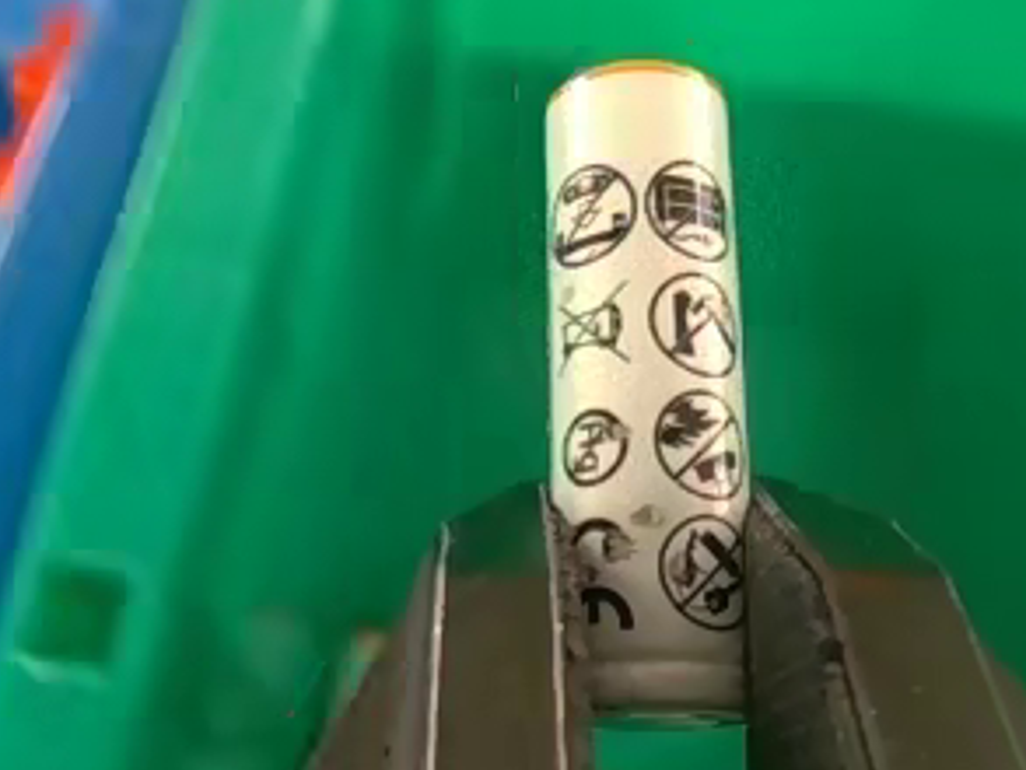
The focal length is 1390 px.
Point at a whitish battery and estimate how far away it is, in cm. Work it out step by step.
Pixel: (646, 386)
Edge pixels: (552, 389), (745, 385)
Apparent span = sqrt((745 - 552)**2 + (389 - 385)**2) = 193 px
True span ~ 1.3 cm
Distance from the camera = focal length * true span / apparent span = 1390 * 1.3 / 193 = 9.4 cm
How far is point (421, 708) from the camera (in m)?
0.07
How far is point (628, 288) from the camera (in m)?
0.10
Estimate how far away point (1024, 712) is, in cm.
6.6
